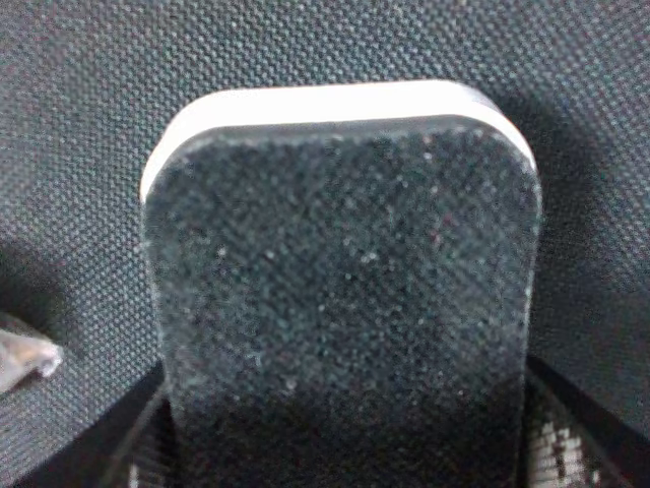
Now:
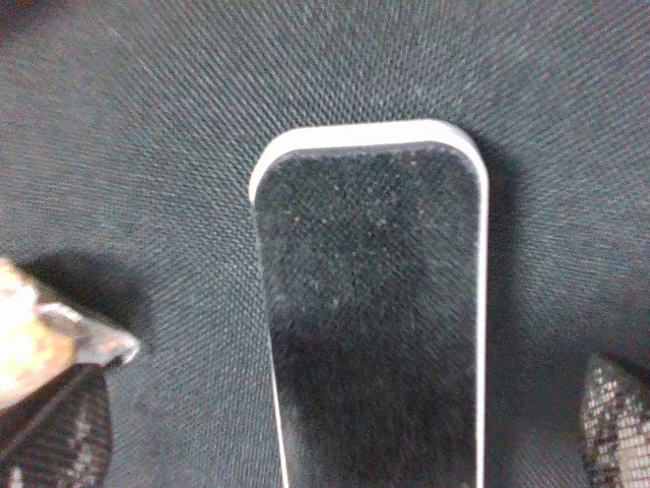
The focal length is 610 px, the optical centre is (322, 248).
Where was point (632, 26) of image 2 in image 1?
out of view
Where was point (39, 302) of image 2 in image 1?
out of view
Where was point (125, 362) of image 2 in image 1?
[47, 374]
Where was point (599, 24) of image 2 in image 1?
out of view
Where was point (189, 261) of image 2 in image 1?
[117, 245]
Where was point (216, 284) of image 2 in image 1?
hidden
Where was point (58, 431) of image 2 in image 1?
on the gripper
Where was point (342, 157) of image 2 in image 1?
moved
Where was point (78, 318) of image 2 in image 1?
out of view
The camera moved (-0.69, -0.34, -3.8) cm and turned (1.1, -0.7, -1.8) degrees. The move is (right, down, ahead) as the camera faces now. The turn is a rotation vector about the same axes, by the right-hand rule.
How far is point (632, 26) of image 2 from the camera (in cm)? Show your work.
Match in image 1: out of view, so can't triangulate
Depth ~ 15.5 cm
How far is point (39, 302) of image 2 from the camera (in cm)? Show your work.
Match in image 1: out of view, so can't triangulate
Depth ~ 16.3 cm
